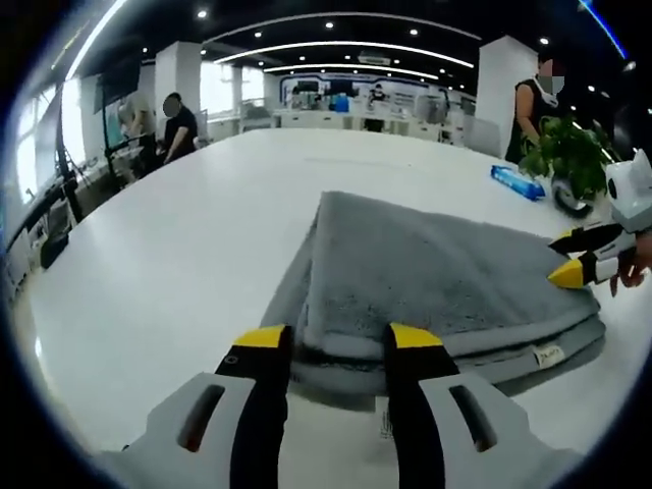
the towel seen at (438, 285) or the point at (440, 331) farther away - The towel seen at (438, 285).
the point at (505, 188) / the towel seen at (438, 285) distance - 494 mm.
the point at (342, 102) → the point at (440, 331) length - 3371 mm.
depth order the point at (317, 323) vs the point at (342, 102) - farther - The point at (342, 102).
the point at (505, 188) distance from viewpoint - 420 mm.
